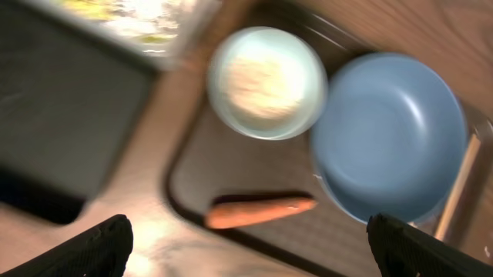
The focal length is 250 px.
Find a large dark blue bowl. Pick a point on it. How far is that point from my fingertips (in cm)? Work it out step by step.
Where the fingertips would meet: pixel (245, 227), depth ≈ 9.5 cm
Large dark blue bowl: pixel (389, 131), depth ≈ 33.6 cm
Ahead = object depth − fingertip depth = 33.6 − 9.5 = 24.1 cm
Right of the fingertips ≈ 19.2 cm
Down from the fingertips ≈ -4.4 cm
Distance = √(ahead² + right² + down²) = √(24.1² + 19.2² + (-4.4)²) = 31.1 cm
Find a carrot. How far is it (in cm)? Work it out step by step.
Location: (233, 215)
Edge pixels: (259, 201), (261, 221)
Apparent span = √((261 − 259)² + (221 − 201)²) = 20 px
Actual span ≈ 2.3 cm
Depth = focal length × actual span / apparent span = 250 × 2.3 / 20 = 28.8 cm
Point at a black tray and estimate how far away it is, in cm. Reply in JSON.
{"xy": [229, 164], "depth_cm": 30.2}
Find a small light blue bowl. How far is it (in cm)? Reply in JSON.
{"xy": [259, 41], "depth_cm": 28.2}
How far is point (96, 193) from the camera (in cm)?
28.0
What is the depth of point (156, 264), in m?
0.290
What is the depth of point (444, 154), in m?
0.314
